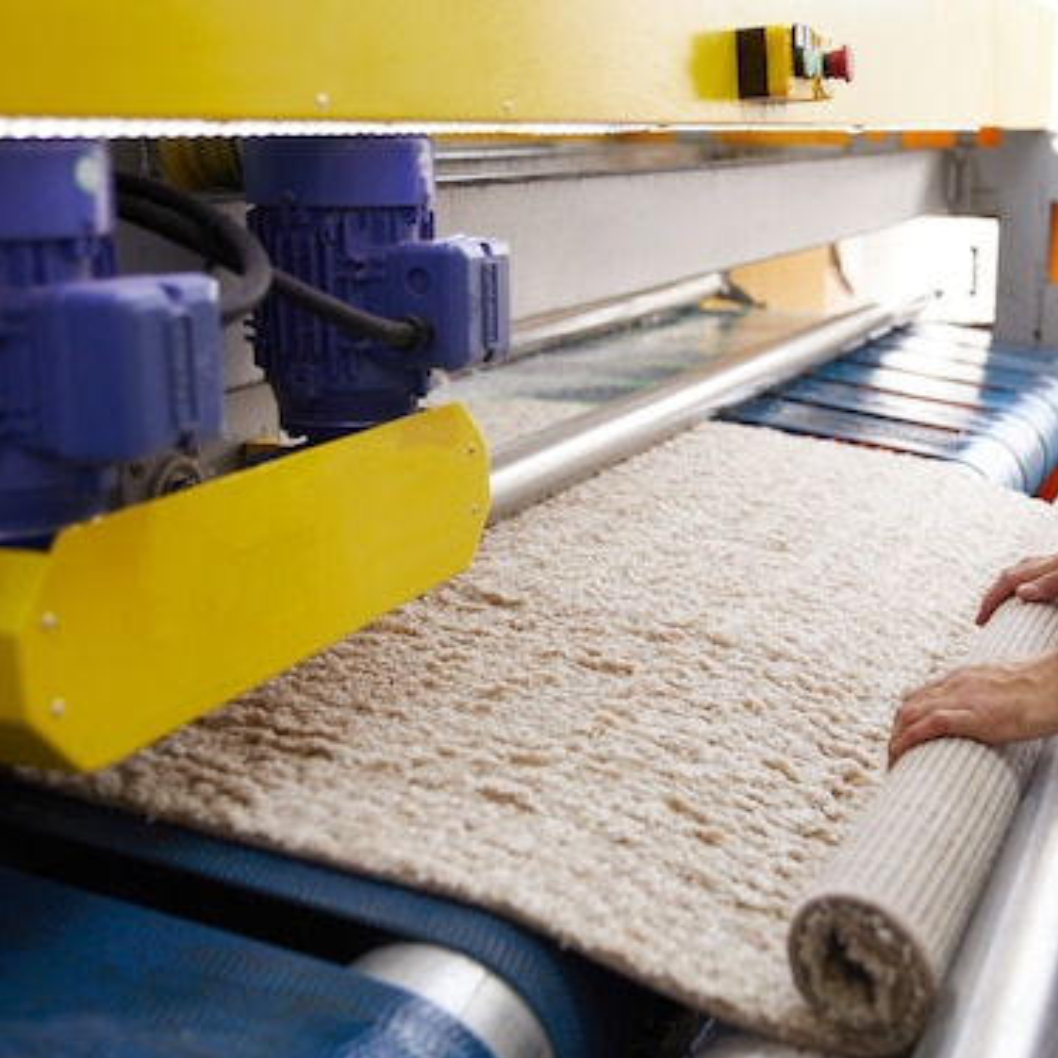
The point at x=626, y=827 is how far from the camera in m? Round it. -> about 2.2 m
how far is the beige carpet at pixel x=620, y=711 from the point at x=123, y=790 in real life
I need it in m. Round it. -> about 0.5 m
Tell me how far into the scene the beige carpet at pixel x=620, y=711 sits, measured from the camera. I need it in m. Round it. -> about 2.5 m
